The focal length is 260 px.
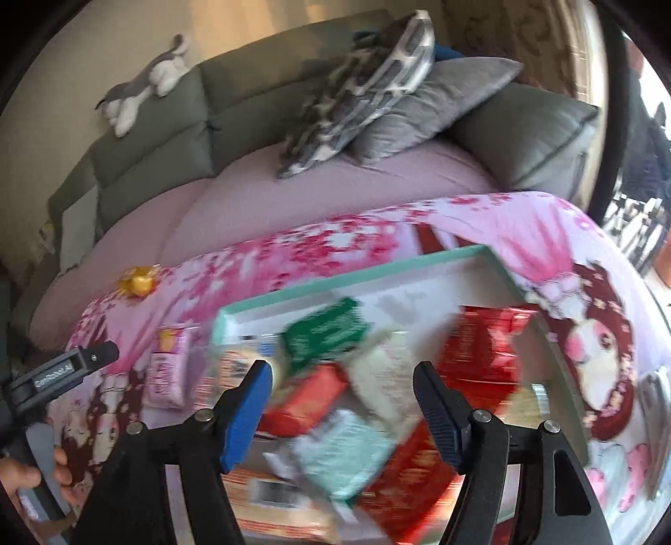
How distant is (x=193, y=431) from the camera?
0.209 feet

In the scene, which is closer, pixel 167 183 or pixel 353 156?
pixel 353 156

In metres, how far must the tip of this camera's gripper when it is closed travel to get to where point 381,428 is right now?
0.07

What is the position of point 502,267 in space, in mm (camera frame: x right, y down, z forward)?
(157, -28, 213)

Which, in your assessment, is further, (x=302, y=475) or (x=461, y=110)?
(x=461, y=110)

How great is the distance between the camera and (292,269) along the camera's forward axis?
307mm

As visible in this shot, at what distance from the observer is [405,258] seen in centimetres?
27.8

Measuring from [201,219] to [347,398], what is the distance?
48.8 centimetres

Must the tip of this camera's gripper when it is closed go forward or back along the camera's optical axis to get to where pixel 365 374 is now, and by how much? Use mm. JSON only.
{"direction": "forward", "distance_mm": 58}

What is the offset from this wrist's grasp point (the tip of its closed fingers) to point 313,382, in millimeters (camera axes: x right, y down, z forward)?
(-19, 21, 36)

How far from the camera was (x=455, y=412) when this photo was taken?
74 millimetres

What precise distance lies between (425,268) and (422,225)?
87 millimetres

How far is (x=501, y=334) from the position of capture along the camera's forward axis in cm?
15.1

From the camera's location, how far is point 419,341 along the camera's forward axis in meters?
0.21

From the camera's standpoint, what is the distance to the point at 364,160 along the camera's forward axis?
425mm

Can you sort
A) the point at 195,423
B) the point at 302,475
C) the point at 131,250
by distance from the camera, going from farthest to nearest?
the point at 131,250 > the point at 302,475 > the point at 195,423

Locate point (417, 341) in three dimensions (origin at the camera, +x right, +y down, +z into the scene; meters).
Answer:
(0.068, 0.039, 0.215)

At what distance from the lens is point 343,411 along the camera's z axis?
16.7 centimetres

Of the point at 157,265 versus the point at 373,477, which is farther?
the point at 157,265

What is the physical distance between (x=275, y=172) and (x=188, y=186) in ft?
1.68

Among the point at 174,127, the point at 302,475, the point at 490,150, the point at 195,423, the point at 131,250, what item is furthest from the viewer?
the point at 174,127

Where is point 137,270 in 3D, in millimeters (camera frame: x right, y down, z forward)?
(-351, -44, 344)

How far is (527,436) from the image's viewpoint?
61mm

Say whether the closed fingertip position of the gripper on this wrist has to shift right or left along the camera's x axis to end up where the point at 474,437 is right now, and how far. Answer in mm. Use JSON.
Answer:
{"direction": "right", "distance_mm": 42}

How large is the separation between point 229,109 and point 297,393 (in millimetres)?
1001

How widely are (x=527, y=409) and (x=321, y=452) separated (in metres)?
0.14

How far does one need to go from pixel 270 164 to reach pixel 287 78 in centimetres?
46.6
